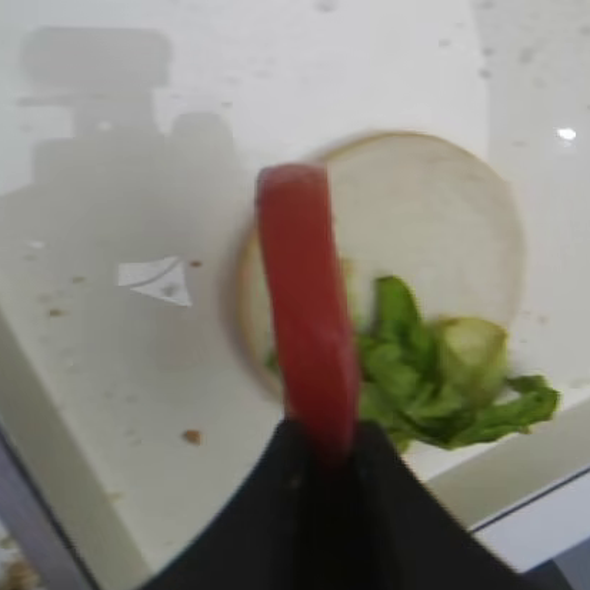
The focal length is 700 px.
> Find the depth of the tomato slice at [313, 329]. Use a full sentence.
From the lens, the tomato slice at [313, 329] is about 10.7 centimetres away.
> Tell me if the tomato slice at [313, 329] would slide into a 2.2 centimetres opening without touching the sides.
yes
